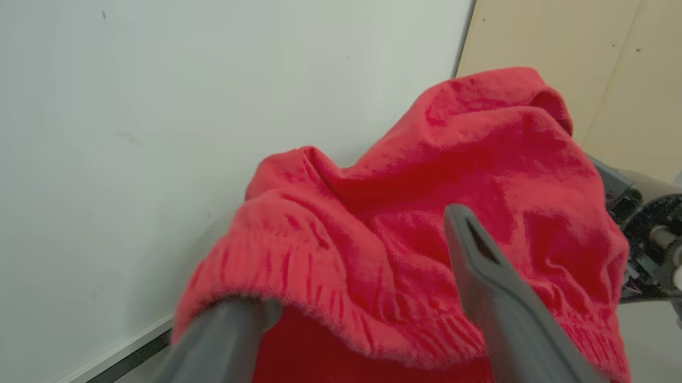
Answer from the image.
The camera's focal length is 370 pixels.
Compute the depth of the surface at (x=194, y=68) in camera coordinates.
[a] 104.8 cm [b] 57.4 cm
b
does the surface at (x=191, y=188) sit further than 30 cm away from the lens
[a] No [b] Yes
b
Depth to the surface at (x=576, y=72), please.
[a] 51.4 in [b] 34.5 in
a
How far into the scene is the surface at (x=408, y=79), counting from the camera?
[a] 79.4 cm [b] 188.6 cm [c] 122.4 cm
c
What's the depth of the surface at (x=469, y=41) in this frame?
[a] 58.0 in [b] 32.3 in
a
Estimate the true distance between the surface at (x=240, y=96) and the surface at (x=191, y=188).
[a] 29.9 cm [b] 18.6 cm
b
